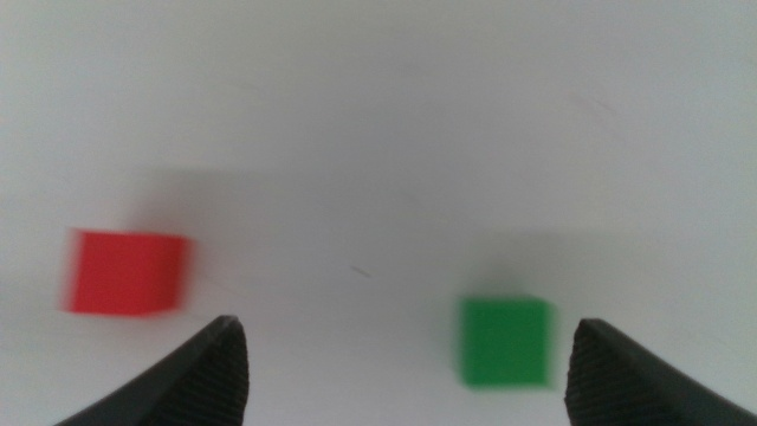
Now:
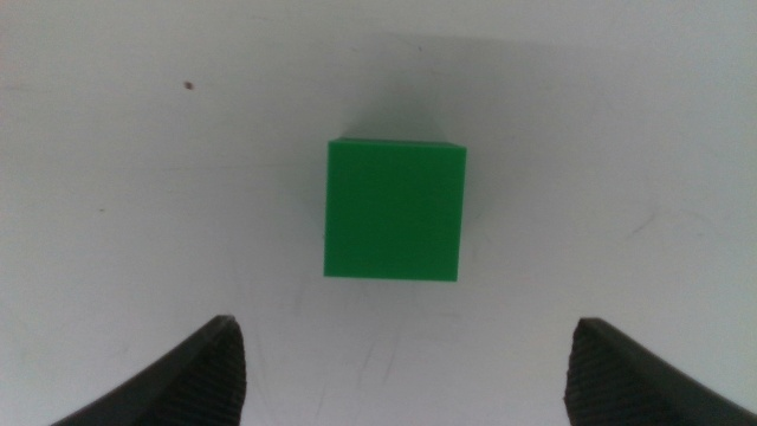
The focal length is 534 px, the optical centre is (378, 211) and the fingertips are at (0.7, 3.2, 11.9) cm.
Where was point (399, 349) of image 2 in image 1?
out of view
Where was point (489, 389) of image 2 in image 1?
out of view
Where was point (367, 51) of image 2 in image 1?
[476, 243]
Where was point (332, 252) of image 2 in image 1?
[469, 369]
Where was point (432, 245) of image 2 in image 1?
[527, 360]
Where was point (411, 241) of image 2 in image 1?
[514, 359]
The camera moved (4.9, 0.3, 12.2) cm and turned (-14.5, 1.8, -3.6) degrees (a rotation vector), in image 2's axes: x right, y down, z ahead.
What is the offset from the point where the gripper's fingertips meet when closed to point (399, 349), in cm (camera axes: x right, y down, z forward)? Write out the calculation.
Same point in image 1: out of view, so can't triangulate
Estimated depth ~ 25.5 cm
Right of the camera = (x - centre x) * depth / focal length = (399 - 378) * 25.5 / 534 = 1.0 cm
Down from the camera = (y - centre y) * depth / focal length = (349 - 211) * 25.5 / 534 = 6.6 cm
Offset = (right, down, depth) - fingertips = (1.0, 6.6, 25.5) - (0.7, 3.2, 11.9) = (0.3, 3.4, 13.6) cm
Between the fingers? no
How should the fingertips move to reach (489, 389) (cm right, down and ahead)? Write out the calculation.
Same point in image 1: out of view, so can't triangulate
Estimated depth ~ 25.9 cm
Right of the camera = (x - centre x) * depth / focal length = (489 - 378) * 25.9 / 534 = 5.4 cm
Down from the camera = (y - centre y) * depth / focal length = (389 - 211) * 25.9 / 534 = 8.6 cm
Offset = (right, down, depth) - fingertips = (5.4, 8.6, 25.9) - (0.7, 3.2, 11.9) = (4.7, 5.4, 14.0) cm
Between the fingers? no
